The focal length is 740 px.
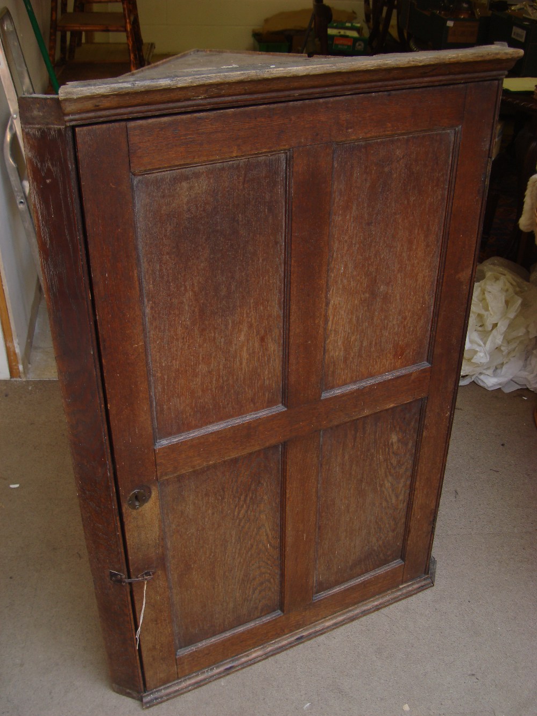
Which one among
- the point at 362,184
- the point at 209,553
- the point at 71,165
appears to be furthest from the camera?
the point at 209,553

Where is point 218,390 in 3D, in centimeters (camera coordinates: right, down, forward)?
(-10, 6, 141)

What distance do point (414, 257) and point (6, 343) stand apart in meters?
1.81

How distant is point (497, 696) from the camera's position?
1.73 m

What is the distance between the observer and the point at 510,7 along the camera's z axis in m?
4.85

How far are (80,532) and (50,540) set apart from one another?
0.09 m

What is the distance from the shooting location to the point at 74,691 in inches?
68.0

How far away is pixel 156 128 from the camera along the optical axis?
1.12 m

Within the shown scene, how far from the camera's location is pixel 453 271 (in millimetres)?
1531

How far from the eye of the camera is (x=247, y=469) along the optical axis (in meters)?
1.54

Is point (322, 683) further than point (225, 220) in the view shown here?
Yes

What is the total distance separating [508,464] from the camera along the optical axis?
8.09ft

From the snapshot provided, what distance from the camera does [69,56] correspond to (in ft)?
14.7

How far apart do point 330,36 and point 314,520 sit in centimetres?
468

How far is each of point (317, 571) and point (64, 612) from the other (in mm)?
686

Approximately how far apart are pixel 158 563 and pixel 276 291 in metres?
0.62

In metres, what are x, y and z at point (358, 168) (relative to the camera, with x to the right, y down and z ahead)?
(0.16, -0.34, 1.32)

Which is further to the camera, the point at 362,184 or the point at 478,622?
the point at 478,622

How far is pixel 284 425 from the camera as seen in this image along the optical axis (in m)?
1.52

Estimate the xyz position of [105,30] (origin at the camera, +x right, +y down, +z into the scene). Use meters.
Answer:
(-0.85, -1.71, 3.86)

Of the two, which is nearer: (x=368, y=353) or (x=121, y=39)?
(x=368, y=353)

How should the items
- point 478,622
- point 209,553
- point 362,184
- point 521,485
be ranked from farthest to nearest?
1. point 521,485
2. point 478,622
3. point 209,553
4. point 362,184

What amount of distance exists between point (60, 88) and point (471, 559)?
5.50 feet
